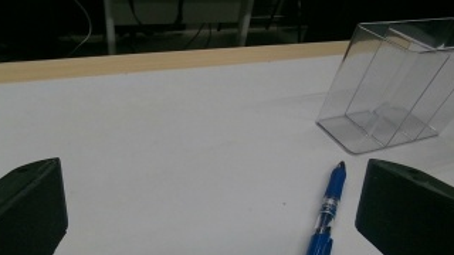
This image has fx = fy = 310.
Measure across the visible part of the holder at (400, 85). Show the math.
True size ≈ 16.0 cm
Edges: (342, 145), (452, 17)
Size in pixels = √((452 - 342)² + (145 - 17)²) = 169 px
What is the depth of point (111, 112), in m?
0.306
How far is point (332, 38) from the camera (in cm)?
126.3
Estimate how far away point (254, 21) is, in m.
2.248
